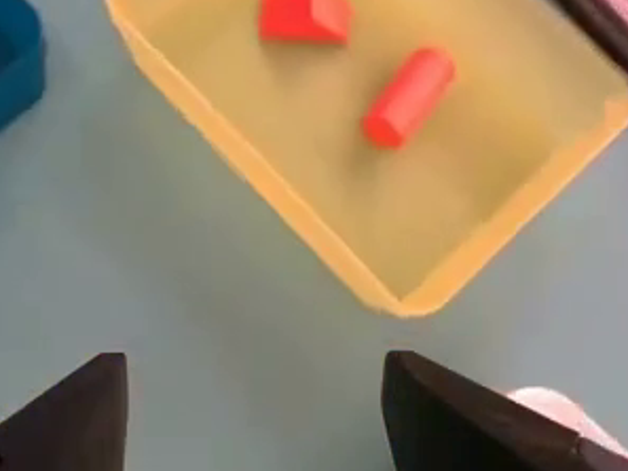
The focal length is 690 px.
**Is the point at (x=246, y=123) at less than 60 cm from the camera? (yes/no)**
Yes

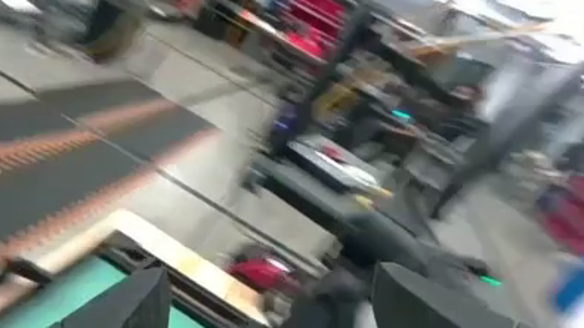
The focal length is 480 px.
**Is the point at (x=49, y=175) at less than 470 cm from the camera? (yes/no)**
Yes

